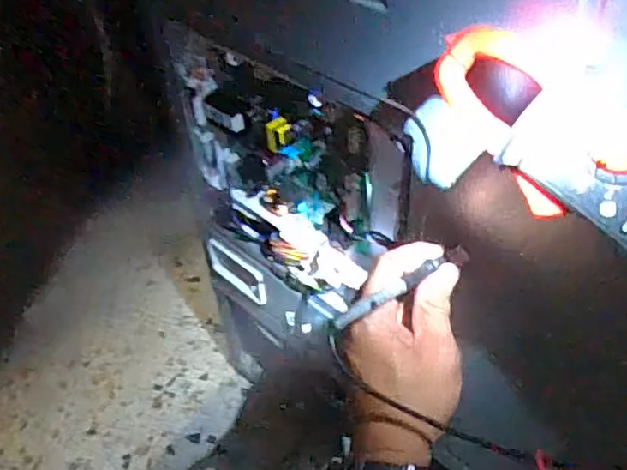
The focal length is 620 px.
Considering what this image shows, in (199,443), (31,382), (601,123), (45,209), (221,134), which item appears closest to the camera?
(601,123)

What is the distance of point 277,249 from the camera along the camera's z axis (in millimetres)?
617

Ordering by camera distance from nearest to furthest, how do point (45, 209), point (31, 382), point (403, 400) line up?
point (403, 400)
point (31, 382)
point (45, 209)

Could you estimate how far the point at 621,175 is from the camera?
270 mm

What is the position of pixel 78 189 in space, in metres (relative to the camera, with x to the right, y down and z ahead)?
(-0.447, -0.087, 1.169)

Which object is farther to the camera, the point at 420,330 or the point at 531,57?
the point at 420,330

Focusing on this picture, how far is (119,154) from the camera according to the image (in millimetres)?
1214

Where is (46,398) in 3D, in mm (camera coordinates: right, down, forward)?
(-417, 255, 962)

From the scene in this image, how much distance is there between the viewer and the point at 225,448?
2.887 feet

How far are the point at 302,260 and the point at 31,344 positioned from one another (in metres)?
0.68

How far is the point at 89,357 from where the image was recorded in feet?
3.39

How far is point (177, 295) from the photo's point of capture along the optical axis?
111.1cm

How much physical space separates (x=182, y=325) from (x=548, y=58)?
0.88 metres

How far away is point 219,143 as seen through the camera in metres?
0.65

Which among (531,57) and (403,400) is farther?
(403,400)

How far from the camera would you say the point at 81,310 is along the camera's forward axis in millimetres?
1108

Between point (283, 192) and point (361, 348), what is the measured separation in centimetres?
25.8

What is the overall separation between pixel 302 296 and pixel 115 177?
2.267 feet

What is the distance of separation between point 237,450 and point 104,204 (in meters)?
0.58

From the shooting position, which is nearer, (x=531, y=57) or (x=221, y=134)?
(x=531, y=57)

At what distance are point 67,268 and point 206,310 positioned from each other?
0.29 metres

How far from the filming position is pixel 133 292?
1125mm

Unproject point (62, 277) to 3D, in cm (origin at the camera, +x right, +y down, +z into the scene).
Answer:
(-46.7, 7.9, 114.3)
